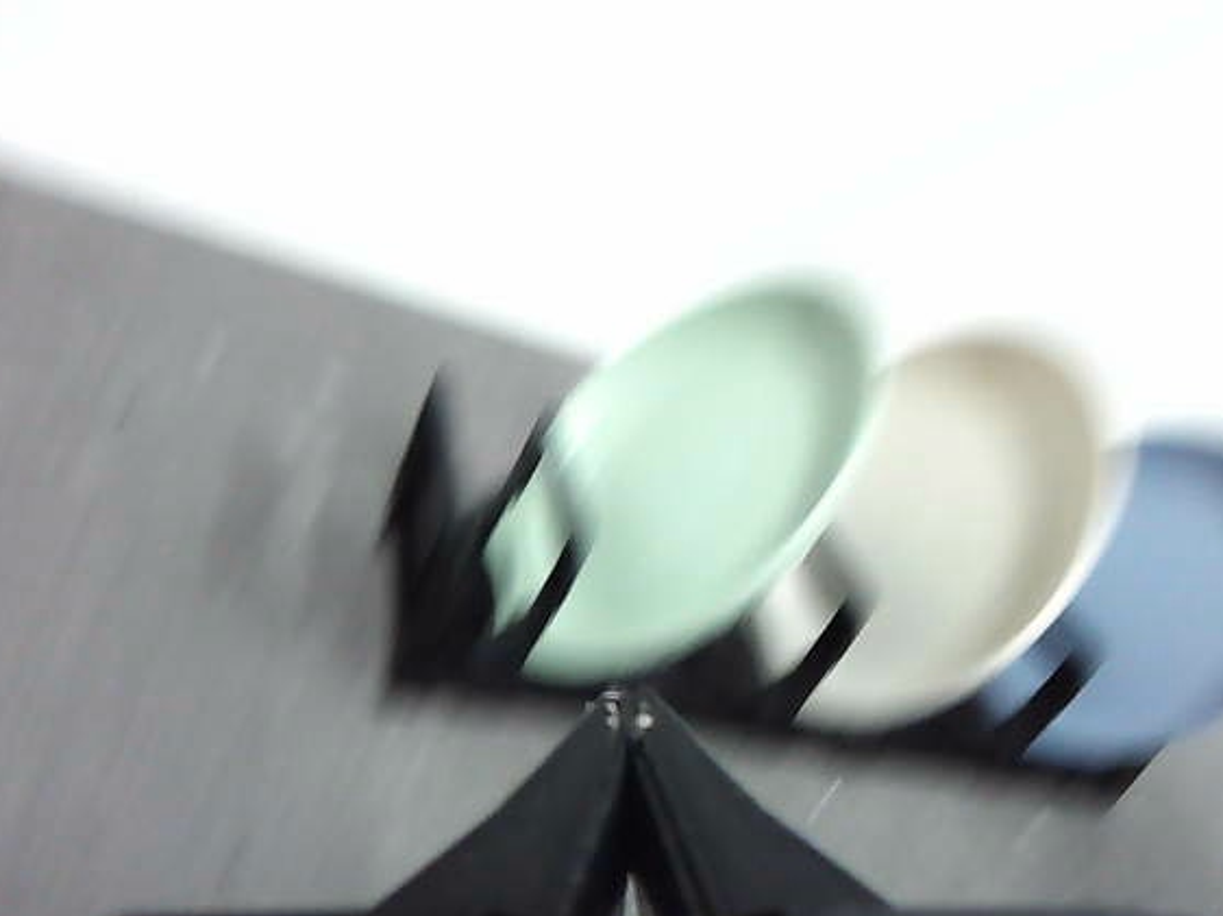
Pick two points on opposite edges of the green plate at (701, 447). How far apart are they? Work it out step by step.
Actual size ≈ 18.3 cm
Edges: (497, 599), (871, 368)
Size in the image = √((871 − 497)² + (599 − 368)²) = 440 px
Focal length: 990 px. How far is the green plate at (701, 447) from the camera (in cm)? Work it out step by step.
Depth = focal length × actual size / size in the image = 990 × 18.3 / 440 = 41.2 cm
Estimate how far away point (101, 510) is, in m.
0.409
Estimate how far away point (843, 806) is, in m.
0.444
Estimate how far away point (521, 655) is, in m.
0.399
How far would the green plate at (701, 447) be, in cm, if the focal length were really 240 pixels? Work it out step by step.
Depth = focal length × actual size / size in the image = 240 × 18.3 / 440 = 10.0 cm
